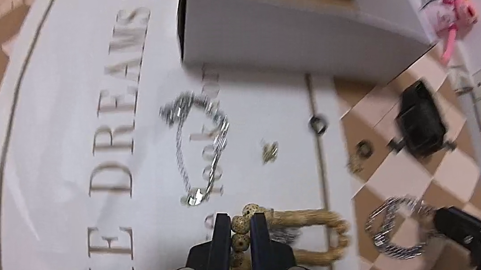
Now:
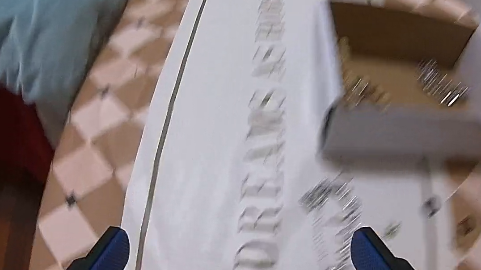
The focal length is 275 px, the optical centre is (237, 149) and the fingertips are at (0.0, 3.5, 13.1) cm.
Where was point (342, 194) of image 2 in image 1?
[208, 106]
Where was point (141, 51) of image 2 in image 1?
out of view
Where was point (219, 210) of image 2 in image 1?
[76, 129]
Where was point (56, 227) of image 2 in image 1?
out of view
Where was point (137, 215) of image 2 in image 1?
out of view
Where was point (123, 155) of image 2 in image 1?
out of view
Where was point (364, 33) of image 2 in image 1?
out of view
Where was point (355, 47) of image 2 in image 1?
out of view
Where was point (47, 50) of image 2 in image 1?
out of view
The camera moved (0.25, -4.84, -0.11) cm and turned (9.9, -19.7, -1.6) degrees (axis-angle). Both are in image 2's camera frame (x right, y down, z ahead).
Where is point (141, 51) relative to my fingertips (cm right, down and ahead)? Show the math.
In image 1: out of view, so can't triangulate
Depth ≈ 28.5 cm
Right of the camera ≈ -11.0 cm
Down from the camera ≈ -11.1 cm
Offset = (right, down, depth) - fingertips = (-11.0, -11.1, 28.5) - (0.0, 3.5, 13.1) = (-11.0, -14.6, 15.4) cm
If I closed now, would that point be between the fingertips? no
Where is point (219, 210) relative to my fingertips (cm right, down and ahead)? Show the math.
In image 1: (76, 129)
Lens distortion: too large to triangulate
Depth ≈ 19.5 cm
Right of the camera = (x - centre x) · depth / focal length = (219 - 237) · 19.5 / 275 = -1.3 cm
Down from the camera = (y - centre y) · depth / focal length = (210 - 149) · 19.5 / 275 = 4.3 cm
Offset = (right, down, depth) - fingertips = (-1.3, 4.3, 19.5) - (0.0, 3.5, 13.1) = (-1.3, 0.8, 6.4) cm
If I closed now, would that point be between the fingertips? no
